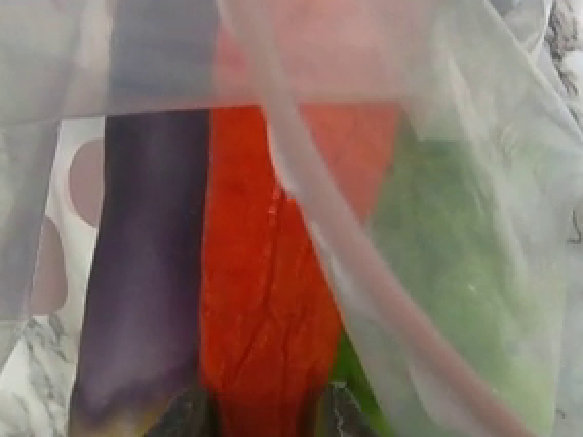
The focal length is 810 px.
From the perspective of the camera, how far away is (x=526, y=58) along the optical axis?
261mm

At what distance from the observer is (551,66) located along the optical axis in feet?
0.864

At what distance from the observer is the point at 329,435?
12.2 cm

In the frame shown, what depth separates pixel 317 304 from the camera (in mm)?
155

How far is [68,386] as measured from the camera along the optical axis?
0.301 meters

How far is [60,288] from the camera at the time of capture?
312 millimetres

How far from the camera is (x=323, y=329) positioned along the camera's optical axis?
155mm

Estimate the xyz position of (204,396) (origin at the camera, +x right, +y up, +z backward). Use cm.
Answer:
(-1.5, -3.1, -13.8)

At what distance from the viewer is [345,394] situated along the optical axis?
0.135 m

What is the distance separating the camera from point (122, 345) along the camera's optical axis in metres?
0.159
